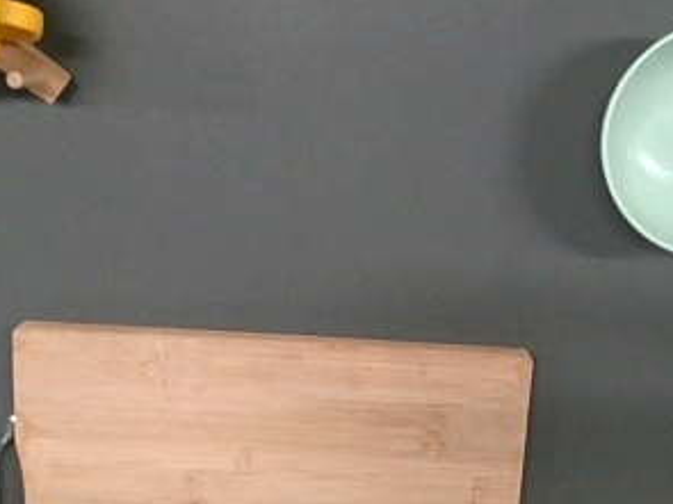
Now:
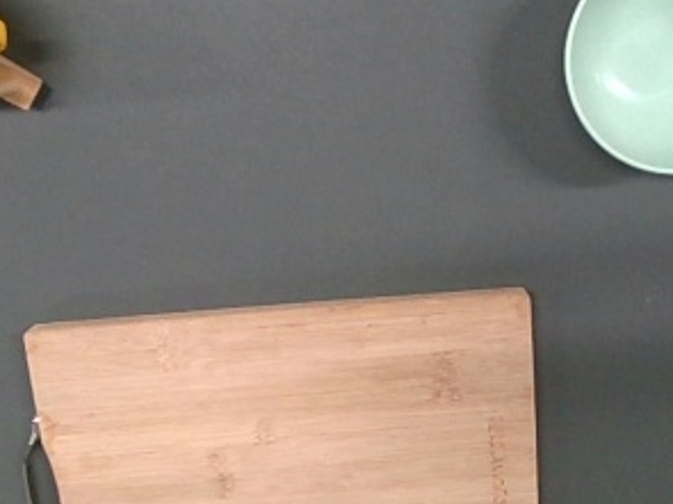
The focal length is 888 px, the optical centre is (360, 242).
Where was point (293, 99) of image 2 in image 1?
[322, 129]
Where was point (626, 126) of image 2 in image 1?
[652, 202]
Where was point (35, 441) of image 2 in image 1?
[8, 440]
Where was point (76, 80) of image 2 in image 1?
[104, 80]
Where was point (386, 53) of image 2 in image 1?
[422, 97]
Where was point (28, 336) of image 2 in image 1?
[17, 332]
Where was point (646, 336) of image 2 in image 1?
[643, 415]
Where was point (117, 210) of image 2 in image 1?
[127, 217]
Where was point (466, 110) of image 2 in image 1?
[494, 164]
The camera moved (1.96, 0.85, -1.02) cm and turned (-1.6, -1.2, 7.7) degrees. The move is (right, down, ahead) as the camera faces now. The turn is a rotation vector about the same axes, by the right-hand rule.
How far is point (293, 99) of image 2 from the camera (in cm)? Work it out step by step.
Match in image 1: (322, 129)
Lens distortion: small
Without the rotation = (322, 129) rotated by (1.6, 1.2, -7.7) degrees = (324, 109)
Disparity in x = 324 - 293 = 31 px
Pixels from centre = 324 - 360 = -36 px
Depth = (focal length * move right - pixels from centre * move ahead) / disparity = (888 * 1.96 - (-36) * (-1.02)) / 31 = (1740.48 - 36.72) / 31 = 1703.76 / 31 = 55.0 cm
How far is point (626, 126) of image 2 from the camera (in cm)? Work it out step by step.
Match in image 1: (652, 202)
Lens distortion: small
Without the rotation = (652, 202) rotated by (1.6, 1.2, -7.7) degrees = (664, 136)
Disparity in x = 664 - 626 = 38 px
Pixels from centre = 664 - 360 = 304 px
Depth = (focal length * move right - pixels from centre * move ahead) / disparity = (888 * 1.96 - 304 * (-1.02)) / 38 = (1740.48 - (-310.08)) / 38 = 2050.56 / 38 = 54.0 cm
